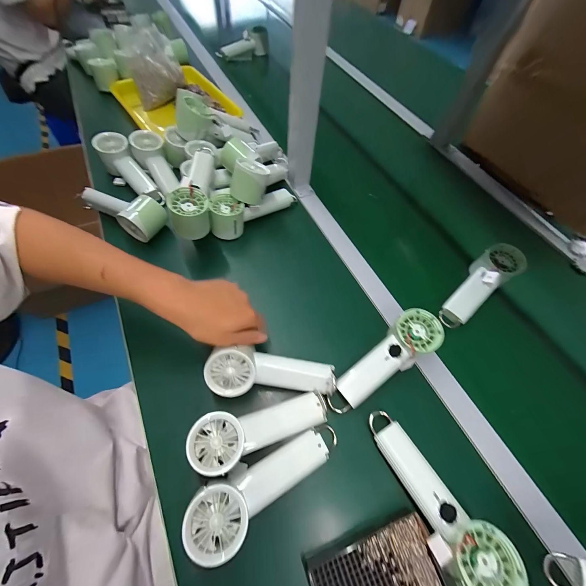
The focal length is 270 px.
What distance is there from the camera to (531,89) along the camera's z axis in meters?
0.56

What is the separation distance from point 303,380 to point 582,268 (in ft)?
2.05

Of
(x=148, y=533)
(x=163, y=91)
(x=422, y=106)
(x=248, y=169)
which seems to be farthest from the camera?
(x=163, y=91)

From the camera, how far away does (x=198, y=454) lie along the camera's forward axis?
0.30 m

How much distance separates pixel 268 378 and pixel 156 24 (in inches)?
44.81

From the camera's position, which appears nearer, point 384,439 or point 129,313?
point 384,439

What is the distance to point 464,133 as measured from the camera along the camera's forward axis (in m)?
0.71

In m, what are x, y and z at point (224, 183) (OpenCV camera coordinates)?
(-0.143, -0.228, 0.555)

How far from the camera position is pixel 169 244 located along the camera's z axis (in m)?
0.56

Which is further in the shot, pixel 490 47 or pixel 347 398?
pixel 490 47

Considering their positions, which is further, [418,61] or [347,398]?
[418,61]

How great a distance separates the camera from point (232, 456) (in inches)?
11.98

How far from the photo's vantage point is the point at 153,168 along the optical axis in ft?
1.92

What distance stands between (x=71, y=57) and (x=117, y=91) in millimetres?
271

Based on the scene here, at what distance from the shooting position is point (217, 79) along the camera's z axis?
1.01 meters

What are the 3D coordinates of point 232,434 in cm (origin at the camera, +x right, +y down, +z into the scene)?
(-7.2, 16.9, 31.8)

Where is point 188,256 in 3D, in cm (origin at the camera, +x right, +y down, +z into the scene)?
(-22.6, -8.0, 57.7)

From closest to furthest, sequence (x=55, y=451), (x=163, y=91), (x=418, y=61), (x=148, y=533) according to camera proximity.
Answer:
(x=55, y=451) < (x=148, y=533) < (x=418, y=61) < (x=163, y=91)

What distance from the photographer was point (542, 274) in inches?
22.75

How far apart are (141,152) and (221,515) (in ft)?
2.13

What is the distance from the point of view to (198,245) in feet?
1.84

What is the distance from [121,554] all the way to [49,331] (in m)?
1.21

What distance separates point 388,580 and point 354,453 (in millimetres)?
126
